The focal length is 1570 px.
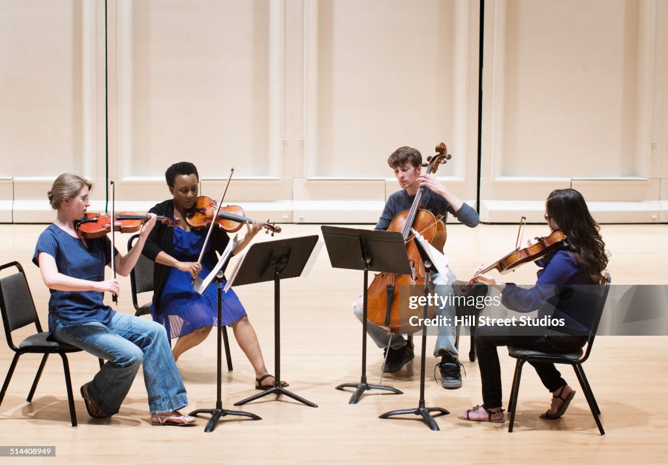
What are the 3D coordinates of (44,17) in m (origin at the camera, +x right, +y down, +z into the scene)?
(-3.49, -2.59, 18.87)

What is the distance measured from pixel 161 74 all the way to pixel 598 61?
542 cm

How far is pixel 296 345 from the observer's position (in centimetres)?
909

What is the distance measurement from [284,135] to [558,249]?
43.0 feet

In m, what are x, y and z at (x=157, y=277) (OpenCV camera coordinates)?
(-0.89, 0.23, 7.94)

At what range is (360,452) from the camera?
19.7 feet

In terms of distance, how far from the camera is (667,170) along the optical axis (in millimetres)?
19641

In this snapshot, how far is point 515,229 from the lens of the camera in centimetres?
1816

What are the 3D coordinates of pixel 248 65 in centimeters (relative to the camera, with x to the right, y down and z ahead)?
(-105, -205, 1928)

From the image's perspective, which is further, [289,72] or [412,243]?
[289,72]

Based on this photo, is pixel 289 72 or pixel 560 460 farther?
pixel 289 72

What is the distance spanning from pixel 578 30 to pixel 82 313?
13.8 m

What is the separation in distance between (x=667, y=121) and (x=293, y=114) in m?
4.67

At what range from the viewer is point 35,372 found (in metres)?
7.98

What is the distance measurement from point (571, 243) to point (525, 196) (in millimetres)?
13289

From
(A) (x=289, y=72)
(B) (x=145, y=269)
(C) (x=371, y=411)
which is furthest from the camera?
(A) (x=289, y=72)

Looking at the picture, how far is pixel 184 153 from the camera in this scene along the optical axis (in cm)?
1945

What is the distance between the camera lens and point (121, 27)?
61.7ft

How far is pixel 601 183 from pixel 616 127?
2.58 feet

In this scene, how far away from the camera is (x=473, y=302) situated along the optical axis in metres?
8.30

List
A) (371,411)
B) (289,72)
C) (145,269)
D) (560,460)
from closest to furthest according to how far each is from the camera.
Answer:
(560,460) < (371,411) < (145,269) < (289,72)

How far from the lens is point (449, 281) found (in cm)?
754
